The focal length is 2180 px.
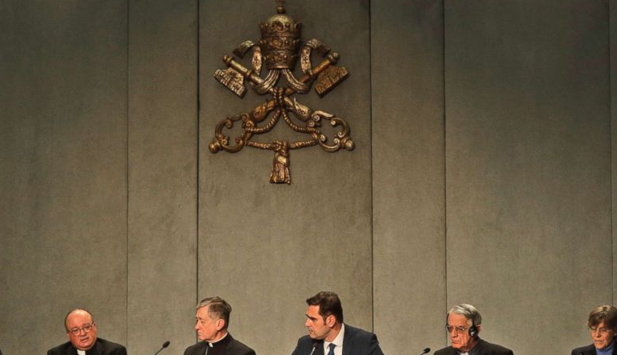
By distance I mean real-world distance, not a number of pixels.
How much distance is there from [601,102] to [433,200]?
4.11 feet

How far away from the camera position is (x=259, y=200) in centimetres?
1452

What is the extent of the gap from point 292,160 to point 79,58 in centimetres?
163

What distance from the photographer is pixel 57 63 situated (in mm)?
14829

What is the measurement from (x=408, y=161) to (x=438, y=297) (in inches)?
36.0

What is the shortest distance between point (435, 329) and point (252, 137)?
1.81 meters

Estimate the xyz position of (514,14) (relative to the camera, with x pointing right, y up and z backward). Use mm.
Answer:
(1341, 1060, -14207)

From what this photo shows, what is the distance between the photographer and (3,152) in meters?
14.8

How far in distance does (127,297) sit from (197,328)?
232cm

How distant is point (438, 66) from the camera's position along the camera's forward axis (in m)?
14.3

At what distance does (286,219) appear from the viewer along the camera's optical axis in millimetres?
14474

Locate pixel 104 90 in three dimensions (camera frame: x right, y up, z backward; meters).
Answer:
(-1.38, 0.59, -14.75)

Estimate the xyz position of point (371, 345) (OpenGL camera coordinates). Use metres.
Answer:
(0.34, -0.90, -11.69)

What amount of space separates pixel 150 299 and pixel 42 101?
1.57 metres

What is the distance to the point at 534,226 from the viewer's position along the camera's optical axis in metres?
14.0

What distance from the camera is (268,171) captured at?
573 inches

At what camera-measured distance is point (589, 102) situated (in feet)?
46.0

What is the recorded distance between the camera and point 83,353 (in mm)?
12960
